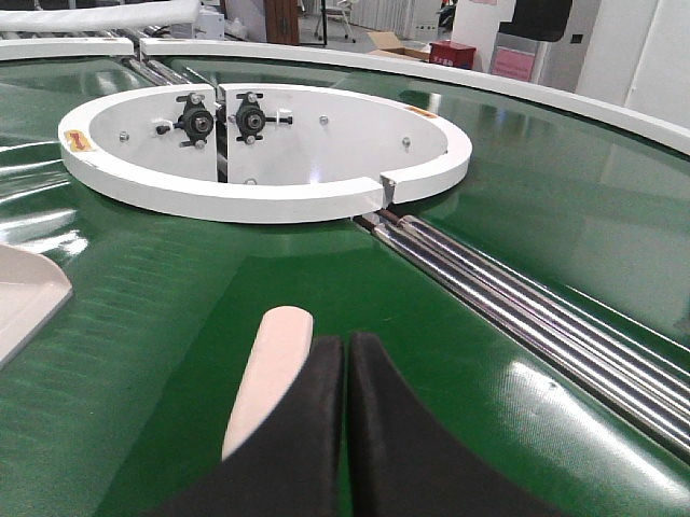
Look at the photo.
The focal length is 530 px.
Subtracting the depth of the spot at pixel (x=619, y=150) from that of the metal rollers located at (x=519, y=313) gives -56.8 centimetres.
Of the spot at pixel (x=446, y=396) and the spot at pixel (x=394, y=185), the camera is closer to the spot at pixel (x=446, y=396).
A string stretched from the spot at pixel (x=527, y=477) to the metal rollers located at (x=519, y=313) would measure 19.6 centimetres.
